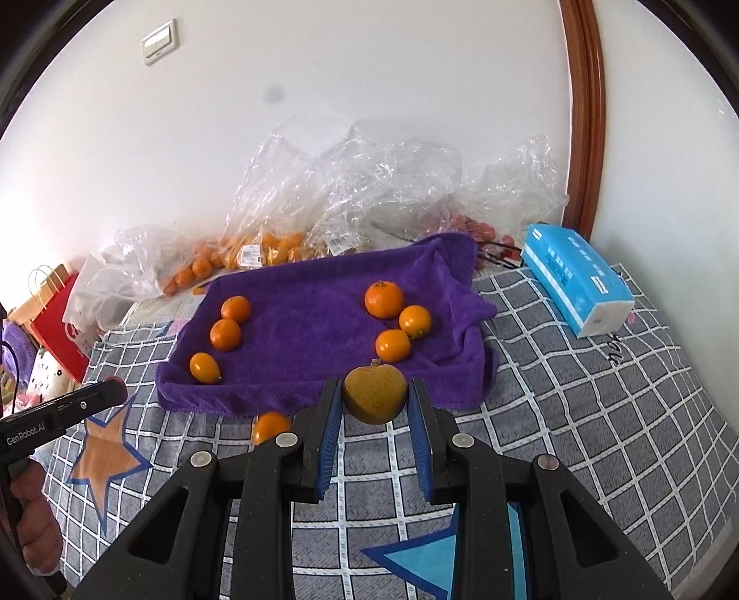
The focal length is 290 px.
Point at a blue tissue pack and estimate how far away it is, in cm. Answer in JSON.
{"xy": [589, 292], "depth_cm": 23.5}
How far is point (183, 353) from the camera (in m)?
0.281
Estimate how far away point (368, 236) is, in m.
0.401
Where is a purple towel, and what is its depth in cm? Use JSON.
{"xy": [309, 330], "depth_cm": 32.8}
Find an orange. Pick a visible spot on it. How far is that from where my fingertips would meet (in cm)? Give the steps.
Where the fingertips would meet: pixel (377, 393), depth ≈ 12.9 cm
Orange: pixel (383, 297), depth ≈ 30.9 cm
Ahead = object depth - fingertip depth = 30.9 - 12.9 = 18.0 cm
Right of the fingertips ≈ 0.8 cm
Down from the fingertips ≈ -5.6 cm
Distance = sqrt(ahead^2 + right^2 + down^2) = sqrt(18.0^2 + 0.8^2 + (-5.6)^2) = 18.9 cm
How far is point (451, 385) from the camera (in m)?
0.226
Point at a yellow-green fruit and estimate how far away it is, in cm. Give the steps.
Pixel: (375, 390)
Edges: (346, 406), (405, 380)
Span in pixels = sqrt((405 - 346)^2 + (406 - 380)^2) = 64 px
True span ≈ 2.6 cm
Distance = focal length * true span / span in pixels = 290 * 2.6 / 64 = 11.8 cm
